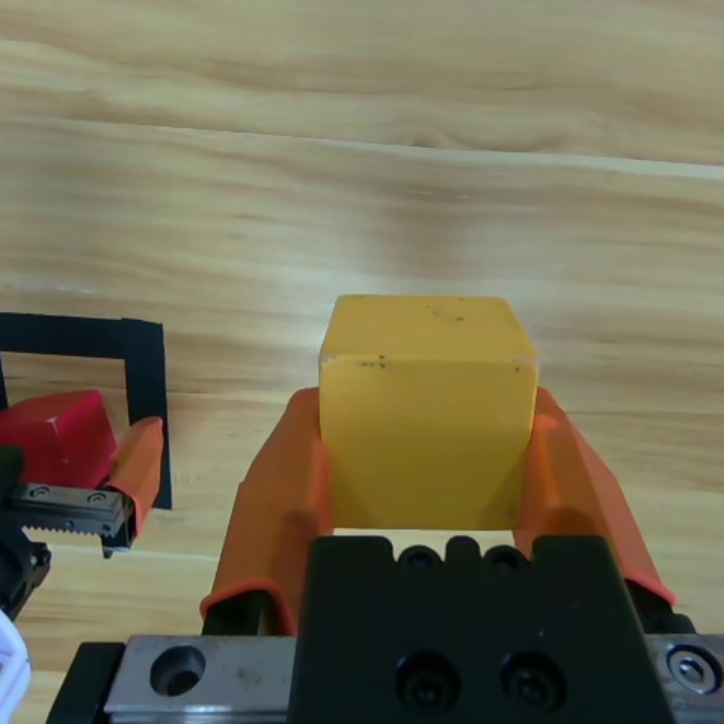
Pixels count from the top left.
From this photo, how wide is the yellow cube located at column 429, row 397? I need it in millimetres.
Best guess: 41 mm.

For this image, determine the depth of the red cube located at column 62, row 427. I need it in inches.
Roughly 10.3 in.

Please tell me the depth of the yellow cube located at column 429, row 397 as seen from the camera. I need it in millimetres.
Approximately 112 mm.

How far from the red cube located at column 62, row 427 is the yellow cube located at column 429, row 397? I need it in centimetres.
approx 21.5 cm

